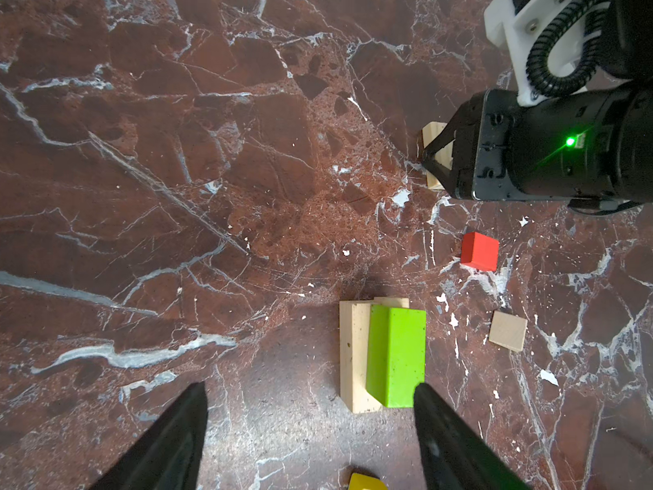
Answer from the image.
1. If a tool sits on the right side of the lime-green bar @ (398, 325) in the camera's view and pushes it sideways, will the lime-green bar move away from the gripper?
no
2. Holding the lime-green bar still, which way must the gripper be shifted, left or right as the camera sees it, to end up at the lime-green bar?
right
3. From the camera's view, does the red cube @ (479, 247) add to the count of things on the gripper's left side?
no
